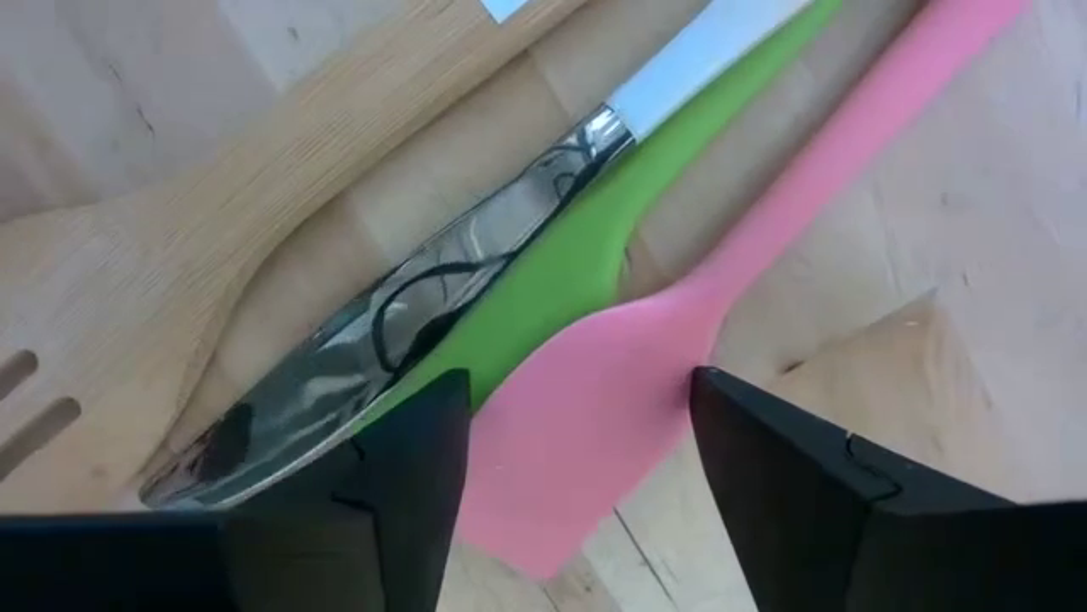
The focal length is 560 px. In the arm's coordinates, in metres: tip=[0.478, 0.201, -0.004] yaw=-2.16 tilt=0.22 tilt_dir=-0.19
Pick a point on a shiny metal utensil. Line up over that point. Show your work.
Shiny metal utensil: at (393, 359)
Where the gripper would land: (596, 398)
Offset right in the picture ≈ -0.038 m
Offset up in the picture ≈ 0.010 m
Picture right, in the arm's axes = (cos(yaw), sin(yaw)) = (cos(-2.16), sin(-2.16)) = (-0.556, -0.831)
Picture up, in the arm's axes = (-sin(yaw), cos(yaw)) = (0.831, -0.556)
Move = offset right × picture right + offset up × picture up = -0.038 × (-0.556, -0.831) + 0.010 × (0.831, -0.556) = (0.029, 0.026) m
New position = tip + move = (0.478, 0.201) + (0.029, 0.026) = (0.507, 0.227) m
Length of the move = √(0.029² + 0.026²) = 0.039 m
Lined up before moving (within 0.02 m)? 0.039 ≥ 0.02, so no
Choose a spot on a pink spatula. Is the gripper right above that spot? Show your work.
Pink spatula: at (680, 342)
Where the gripper would land: (596, 398)
Offset right in the picture ≈ 0.015 m
Offset up in the picture ≈ 0.012 m
Picture right, in the arm's axes = (cos(yaw), sin(yaw)) = (cos(-2.16), sin(-2.16)) = (-0.556, -0.831)
Picture up, in the arm's axes = (-sin(yaw), cos(yaw)) = (0.831, -0.556)
Move = offset right × picture right + offset up × picture up = 0.015 × (-0.556, -0.831) + 0.012 × (0.831, -0.556) = (0.002, -0.019) m
New position = tip + move = (0.478, 0.201) + (0.002, -0.019) = (0.480, 0.182) m
Length of the move = √(0.002² + (-0.019)²) = 0.019 m
Lined up (within 0.02 m)? 0.019 < 0.02, so yes
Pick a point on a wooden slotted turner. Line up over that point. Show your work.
Wooden slotted turner: at (155, 240)
Where the gripper would land: (596, 398)
Offset right in the picture ≈ -0.084 m
Offset up in the picture ≈ 0.030 m
Picture right, in the arm's axes = (cos(yaw), sin(yaw)) = (cos(-2.16), sin(-2.16)) = (-0.556, -0.831)
Picture up, in the arm's axes = (-sin(yaw), cos(yaw)) = (0.831, -0.556)
Move = offset right × picture right + offset up × picture up = -0.084 × (-0.556, -0.831) + 0.030 × (0.831, -0.556) = (0.072, 0.053) m
New position = tip + move = (0.478, 0.201) + (0.072, 0.053) = (0.550, 0.254) m
Length of the move = √(0.072² + 0.053²) = 0.089 m
Lined up before moving (within 0.02 m)? 0.089 ≥ 0.02, so no
